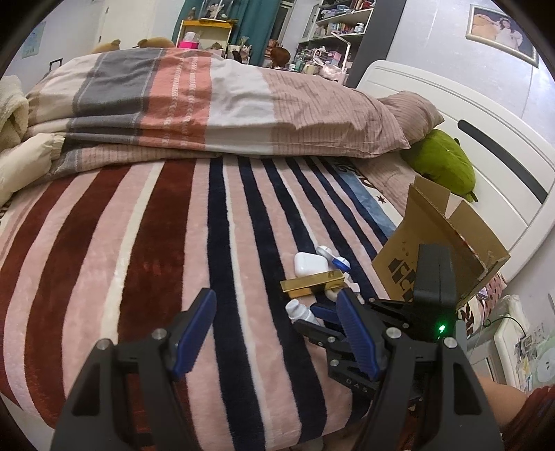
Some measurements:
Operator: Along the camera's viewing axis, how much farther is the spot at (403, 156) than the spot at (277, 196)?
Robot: Approximately 276 mm
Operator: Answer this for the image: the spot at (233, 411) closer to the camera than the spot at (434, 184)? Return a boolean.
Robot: True
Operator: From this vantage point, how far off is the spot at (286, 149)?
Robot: Approximately 509 mm
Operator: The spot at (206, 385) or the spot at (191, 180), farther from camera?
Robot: The spot at (191, 180)
